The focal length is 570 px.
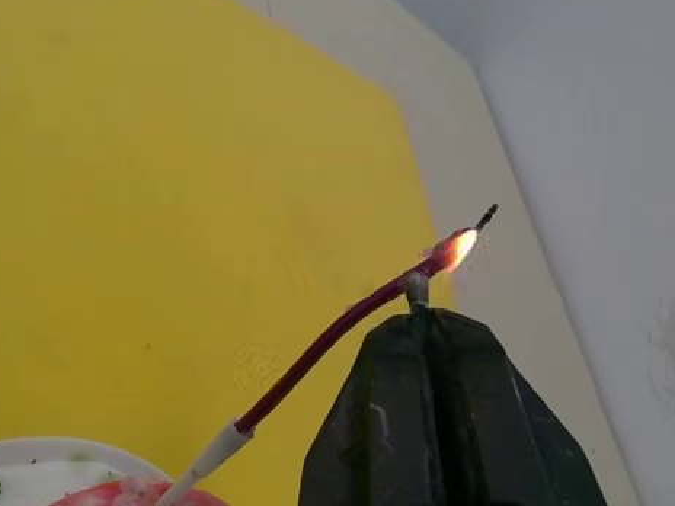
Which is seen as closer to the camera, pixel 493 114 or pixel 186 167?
pixel 186 167

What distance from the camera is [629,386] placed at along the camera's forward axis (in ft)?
1.870

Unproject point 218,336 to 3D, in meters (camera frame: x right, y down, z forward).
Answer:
(-0.053, 0.038, 0.261)

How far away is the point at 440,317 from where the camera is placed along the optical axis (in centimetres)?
8.9

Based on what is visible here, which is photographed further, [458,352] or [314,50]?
[314,50]

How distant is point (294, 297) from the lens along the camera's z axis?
0.311 meters

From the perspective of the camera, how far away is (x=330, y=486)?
6.3 cm

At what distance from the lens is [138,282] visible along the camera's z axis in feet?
0.808

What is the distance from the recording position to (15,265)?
0.700 feet

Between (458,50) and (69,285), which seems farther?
(458,50)

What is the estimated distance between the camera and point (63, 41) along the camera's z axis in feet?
0.920

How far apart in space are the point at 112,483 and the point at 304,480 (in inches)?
4.17

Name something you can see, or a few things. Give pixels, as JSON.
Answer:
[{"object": "small flame", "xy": [454, 247]}]

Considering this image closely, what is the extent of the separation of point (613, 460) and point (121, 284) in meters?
0.515

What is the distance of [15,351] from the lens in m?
0.199

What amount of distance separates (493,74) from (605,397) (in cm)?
43.9

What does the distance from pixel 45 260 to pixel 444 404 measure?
0.638 ft

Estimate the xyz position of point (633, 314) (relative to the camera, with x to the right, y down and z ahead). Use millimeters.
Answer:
(313, 65, 582)
